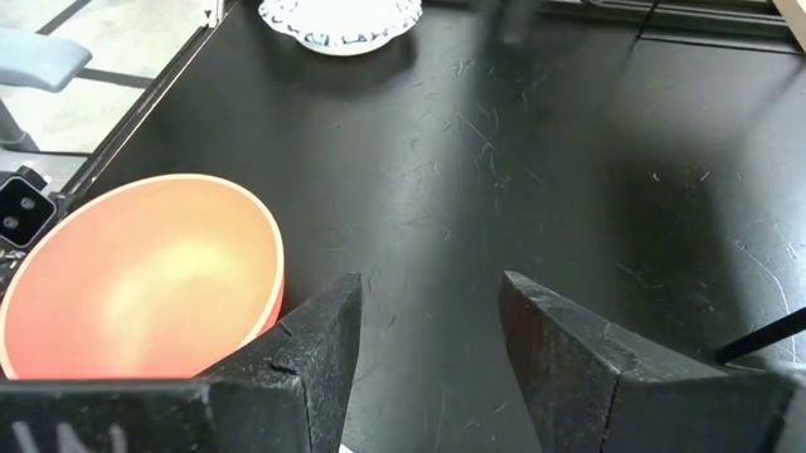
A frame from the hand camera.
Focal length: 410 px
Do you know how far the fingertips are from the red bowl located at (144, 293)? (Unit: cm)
26.4 cm.

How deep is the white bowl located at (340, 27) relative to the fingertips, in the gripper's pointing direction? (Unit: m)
0.405 m.

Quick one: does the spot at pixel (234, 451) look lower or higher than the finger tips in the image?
Lower.

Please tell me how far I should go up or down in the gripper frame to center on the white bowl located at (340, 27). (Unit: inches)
4.1 in up.

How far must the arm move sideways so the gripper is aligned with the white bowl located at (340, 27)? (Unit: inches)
3.1 in left.

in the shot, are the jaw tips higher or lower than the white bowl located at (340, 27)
Lower.

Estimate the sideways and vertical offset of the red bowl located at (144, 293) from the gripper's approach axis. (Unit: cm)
19.2 cm left, then 8.9 cm down.

